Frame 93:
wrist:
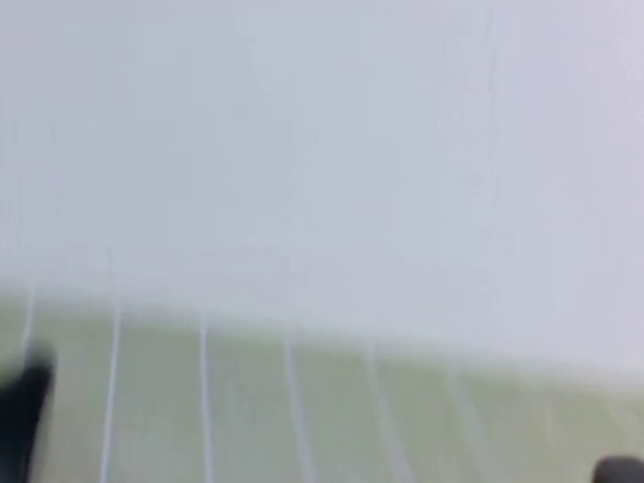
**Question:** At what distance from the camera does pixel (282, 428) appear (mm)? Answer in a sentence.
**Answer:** It's 514 millimeters away.

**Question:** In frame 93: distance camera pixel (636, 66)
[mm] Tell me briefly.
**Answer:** About 562 millimeters.

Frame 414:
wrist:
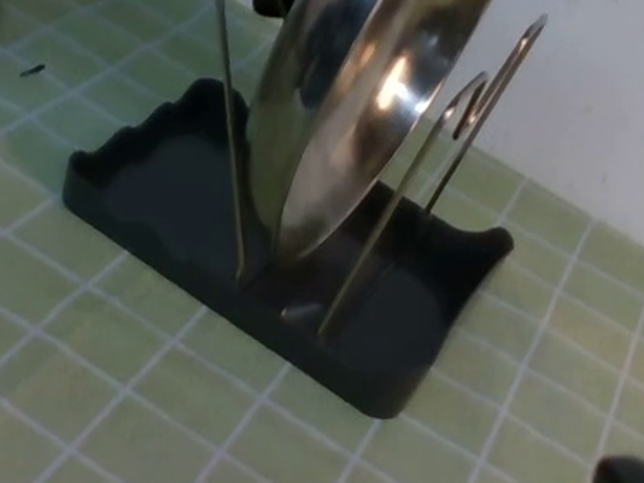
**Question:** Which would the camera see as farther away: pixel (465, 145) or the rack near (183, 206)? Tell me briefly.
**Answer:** Farther: pixel (465, 145)

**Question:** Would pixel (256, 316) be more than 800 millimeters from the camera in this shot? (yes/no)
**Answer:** no

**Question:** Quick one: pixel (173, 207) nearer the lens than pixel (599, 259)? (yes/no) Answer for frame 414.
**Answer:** yes

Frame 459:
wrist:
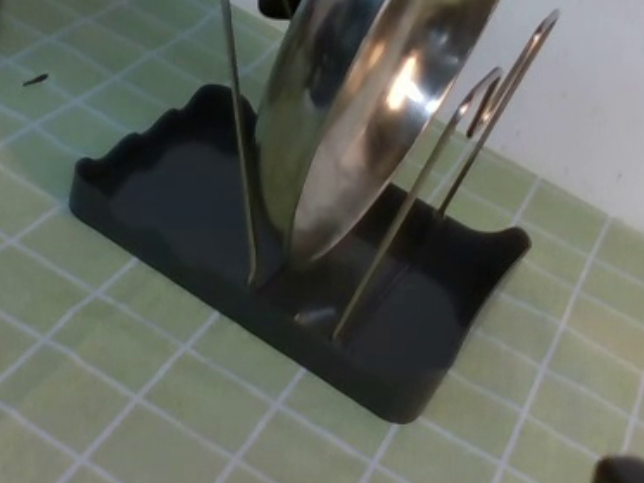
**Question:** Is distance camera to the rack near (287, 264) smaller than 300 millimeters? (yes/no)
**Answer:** no

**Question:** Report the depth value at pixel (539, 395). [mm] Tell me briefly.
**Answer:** Around 506 millimeters.

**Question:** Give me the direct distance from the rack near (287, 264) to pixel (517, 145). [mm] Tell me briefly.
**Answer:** Just about 231 millimeters.

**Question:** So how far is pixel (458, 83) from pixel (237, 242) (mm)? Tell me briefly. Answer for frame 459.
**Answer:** Approximately 214 millimeters.

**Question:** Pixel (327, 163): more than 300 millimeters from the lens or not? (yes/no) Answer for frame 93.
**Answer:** yes

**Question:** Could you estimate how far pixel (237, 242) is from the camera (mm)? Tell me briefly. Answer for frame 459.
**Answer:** Estimated at 512 millimeters.

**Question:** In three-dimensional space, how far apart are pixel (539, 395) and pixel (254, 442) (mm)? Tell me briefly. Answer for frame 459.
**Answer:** ~154 millimeters

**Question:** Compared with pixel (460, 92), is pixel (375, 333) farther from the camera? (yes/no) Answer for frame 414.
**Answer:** no

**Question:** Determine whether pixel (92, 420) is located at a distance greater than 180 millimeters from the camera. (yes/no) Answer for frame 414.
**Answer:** yes

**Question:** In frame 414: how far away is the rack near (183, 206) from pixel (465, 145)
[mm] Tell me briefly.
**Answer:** Straight line: 205 millimeters.

